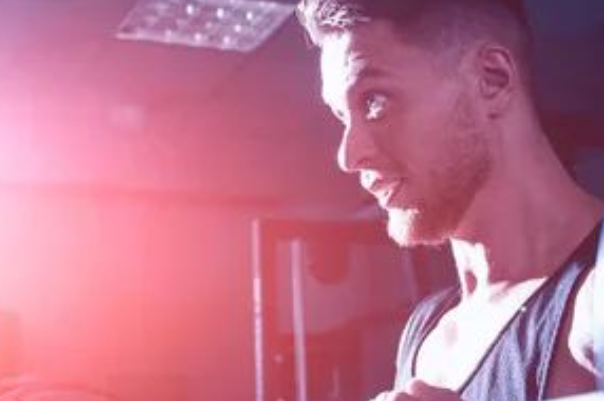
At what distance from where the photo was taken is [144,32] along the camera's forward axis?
428 centimetres

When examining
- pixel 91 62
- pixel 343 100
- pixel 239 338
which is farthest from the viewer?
pixel 239 338

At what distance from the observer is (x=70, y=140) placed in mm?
5190

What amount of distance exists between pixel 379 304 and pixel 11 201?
2.08m

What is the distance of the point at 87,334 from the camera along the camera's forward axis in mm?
5161

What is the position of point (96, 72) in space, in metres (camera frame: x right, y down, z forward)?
(-0.85, -0.53, 4.66)

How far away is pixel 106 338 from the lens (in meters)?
5.19

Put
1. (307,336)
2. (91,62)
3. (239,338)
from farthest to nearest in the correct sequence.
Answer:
(239,338), (91,62), (307,336)

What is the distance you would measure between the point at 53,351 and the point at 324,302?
1.64 meters

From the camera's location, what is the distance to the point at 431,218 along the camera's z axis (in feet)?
4.23

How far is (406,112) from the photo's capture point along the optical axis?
123 centimetres

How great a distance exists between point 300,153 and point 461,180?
432cm

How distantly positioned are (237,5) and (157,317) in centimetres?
188

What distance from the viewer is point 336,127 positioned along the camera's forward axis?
525 centimetres

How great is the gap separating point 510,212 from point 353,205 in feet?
16.0

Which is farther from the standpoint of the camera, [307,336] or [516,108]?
[307,336]

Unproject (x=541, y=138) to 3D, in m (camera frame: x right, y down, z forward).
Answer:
(0.30, -0.08, 1.34)

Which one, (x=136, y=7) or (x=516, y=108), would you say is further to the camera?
(x=136, y=7)

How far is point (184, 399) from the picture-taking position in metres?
5.25

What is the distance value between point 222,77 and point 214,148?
0.88m

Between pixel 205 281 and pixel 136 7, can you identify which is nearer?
pixel 136 7

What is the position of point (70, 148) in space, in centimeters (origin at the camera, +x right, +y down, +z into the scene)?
(-107, -24, 520)

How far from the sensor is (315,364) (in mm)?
4182
